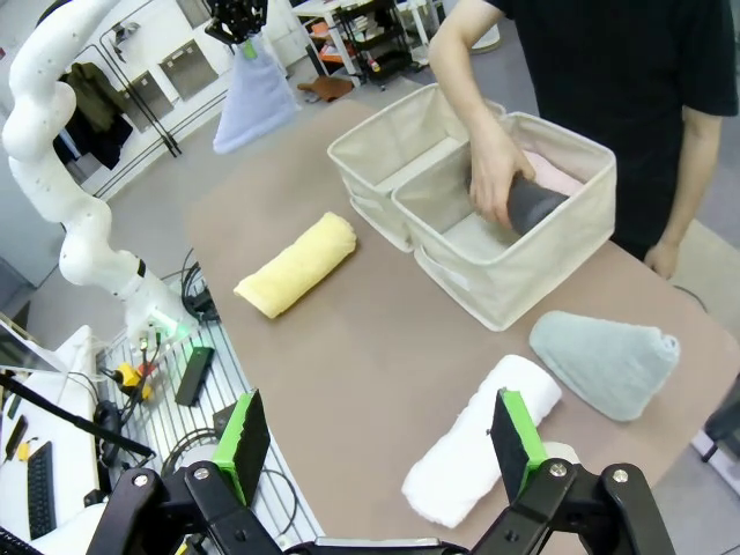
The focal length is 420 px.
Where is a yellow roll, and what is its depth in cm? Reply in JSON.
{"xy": [286, 278], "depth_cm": 70.3}
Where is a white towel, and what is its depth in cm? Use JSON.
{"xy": [458, 471], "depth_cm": 41.6}
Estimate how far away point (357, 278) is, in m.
0.729
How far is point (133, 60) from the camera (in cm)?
320.1
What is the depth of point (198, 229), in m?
1.026
